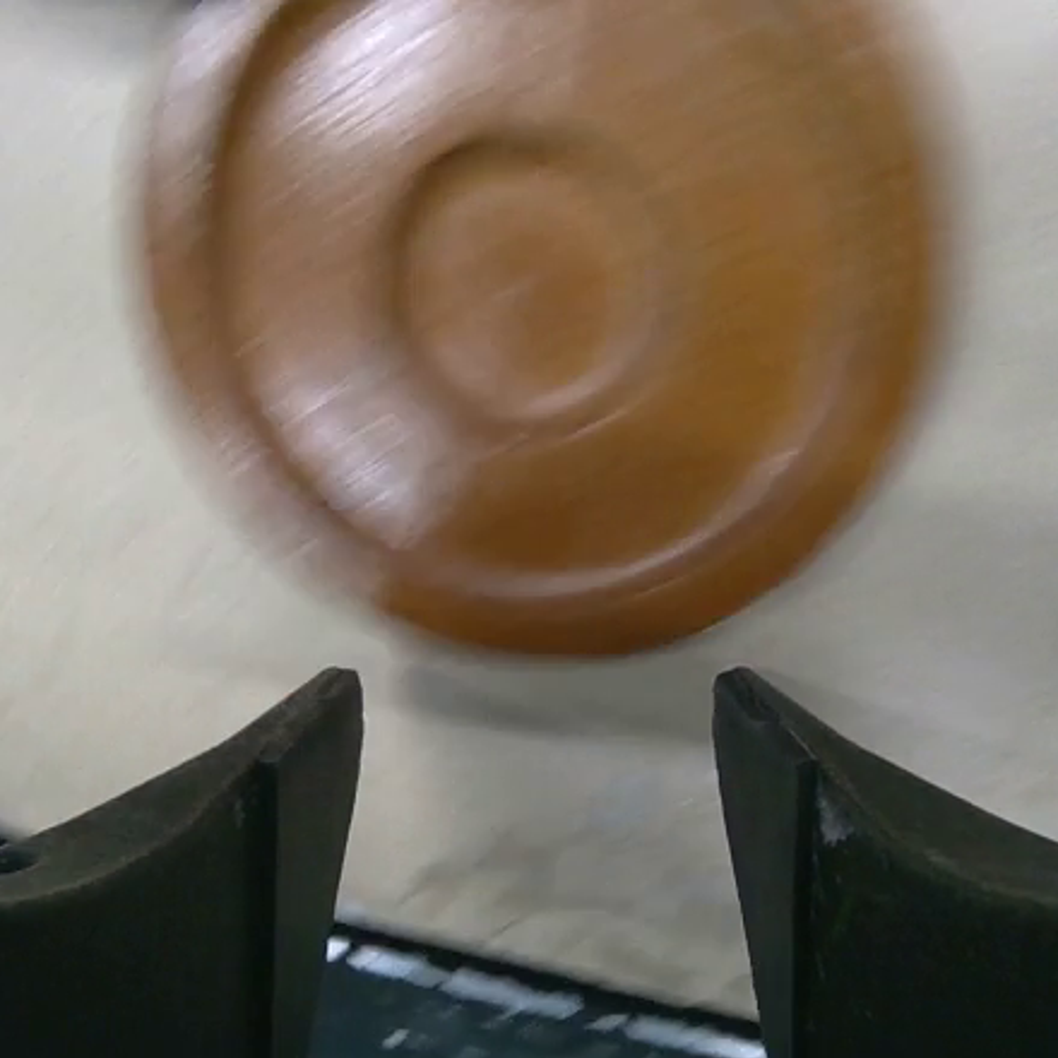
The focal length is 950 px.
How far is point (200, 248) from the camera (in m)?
0.139
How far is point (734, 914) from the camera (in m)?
0.174
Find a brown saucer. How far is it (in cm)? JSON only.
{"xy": [542, 289], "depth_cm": 13.3}
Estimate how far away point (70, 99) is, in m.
0.135
